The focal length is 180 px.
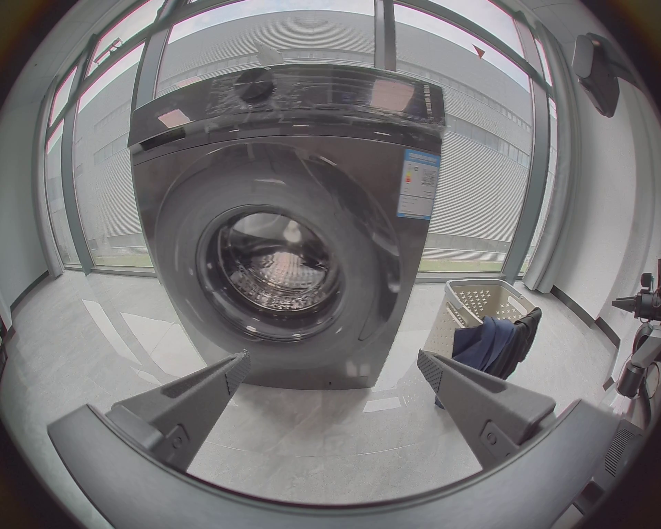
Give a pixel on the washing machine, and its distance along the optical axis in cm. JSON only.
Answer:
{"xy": [289, 228], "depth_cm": 29.9}

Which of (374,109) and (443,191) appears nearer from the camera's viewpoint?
(374,109)

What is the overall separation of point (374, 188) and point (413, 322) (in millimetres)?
841

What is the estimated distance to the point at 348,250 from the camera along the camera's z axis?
0.312 meters

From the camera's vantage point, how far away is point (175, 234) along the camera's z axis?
25.7 cm

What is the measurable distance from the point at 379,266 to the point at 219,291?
0.350 m

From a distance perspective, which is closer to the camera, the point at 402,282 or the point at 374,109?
the point at 374,109

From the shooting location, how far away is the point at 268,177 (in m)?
0.250

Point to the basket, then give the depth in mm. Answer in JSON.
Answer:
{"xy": [481, 303], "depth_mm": 645}

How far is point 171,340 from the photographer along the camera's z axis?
646 millimetres

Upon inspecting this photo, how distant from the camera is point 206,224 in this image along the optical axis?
27.1 centimetres

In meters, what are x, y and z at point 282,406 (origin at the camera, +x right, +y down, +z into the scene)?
(-0.160, 0.477, 0.492)

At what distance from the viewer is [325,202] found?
272mm

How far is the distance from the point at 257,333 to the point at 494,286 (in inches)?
36.18

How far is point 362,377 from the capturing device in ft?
1.688

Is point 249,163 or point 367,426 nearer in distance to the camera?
point 249,163

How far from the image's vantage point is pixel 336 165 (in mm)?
242

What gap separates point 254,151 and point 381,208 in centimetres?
21.5

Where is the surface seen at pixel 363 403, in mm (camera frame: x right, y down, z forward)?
(114, 477, 516)
